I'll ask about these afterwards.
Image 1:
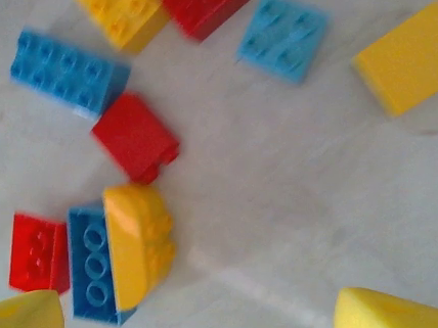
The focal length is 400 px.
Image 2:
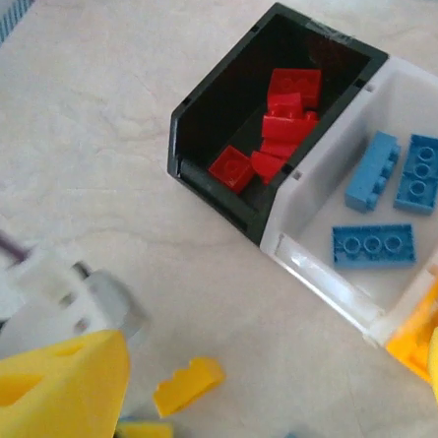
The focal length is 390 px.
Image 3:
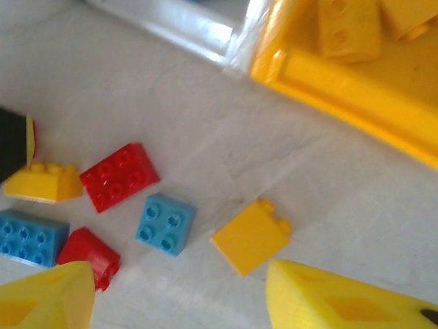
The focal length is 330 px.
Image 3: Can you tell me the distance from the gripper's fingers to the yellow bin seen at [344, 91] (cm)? 12.6 centimetres
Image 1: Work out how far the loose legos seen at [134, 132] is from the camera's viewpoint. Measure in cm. 21.1 centimetres
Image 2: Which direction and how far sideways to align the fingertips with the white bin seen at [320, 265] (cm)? right by 3.5 centimetres
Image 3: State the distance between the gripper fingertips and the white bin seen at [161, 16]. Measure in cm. 15.2 centimetres
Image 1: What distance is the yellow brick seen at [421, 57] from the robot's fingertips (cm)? 13.9 centimetres
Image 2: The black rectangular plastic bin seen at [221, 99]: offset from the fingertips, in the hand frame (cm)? left by 4.8 centimetres, up by 0.2 centimetres, forward by 29.1 centimetres
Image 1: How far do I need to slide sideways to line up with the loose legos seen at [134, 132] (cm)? left by 3.2 centimetres
